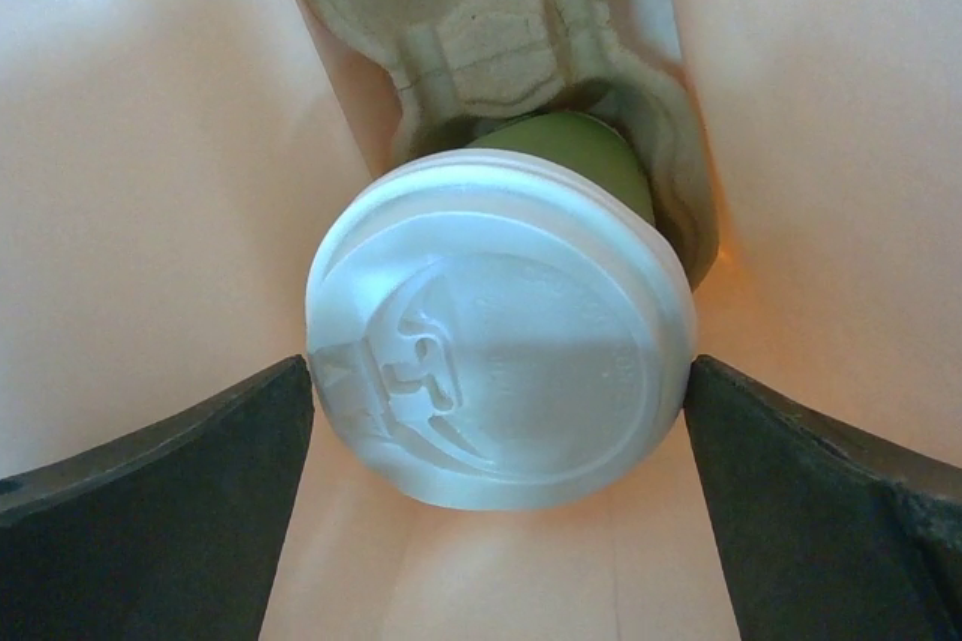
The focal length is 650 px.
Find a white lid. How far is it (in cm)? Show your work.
Position in the image: (505, 322)
Edge pixels: (308, 328), (694, 328)
Size in the image = 694 - 308 = 386 px
Physical size ≈ 8.2 cm
Depth = focal length * physical size / size in the image = 650 * 8.2 / 386 = 13.8 cm
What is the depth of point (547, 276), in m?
0.127
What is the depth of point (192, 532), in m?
0.092
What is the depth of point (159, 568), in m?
0.083
